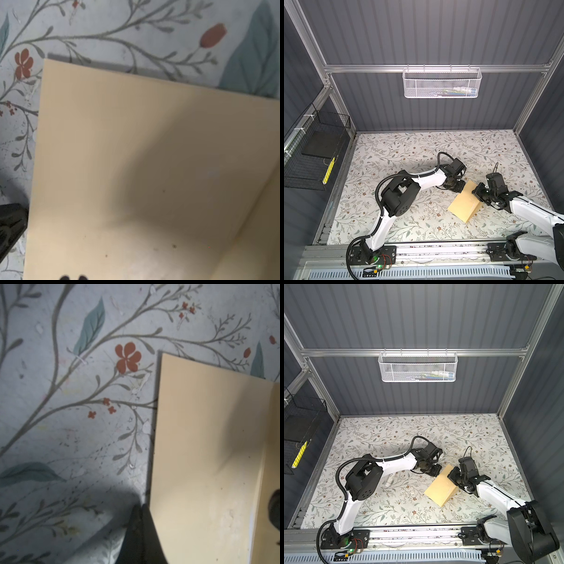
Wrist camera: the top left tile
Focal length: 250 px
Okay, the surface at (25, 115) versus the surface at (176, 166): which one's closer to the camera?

the surface at (176, 166)

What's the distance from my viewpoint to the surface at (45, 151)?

0.131 m

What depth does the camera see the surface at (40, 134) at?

0.131 m

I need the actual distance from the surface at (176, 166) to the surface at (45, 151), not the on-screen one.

0.071 m

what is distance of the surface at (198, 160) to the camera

0.102 m

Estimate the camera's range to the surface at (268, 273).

0.101 m

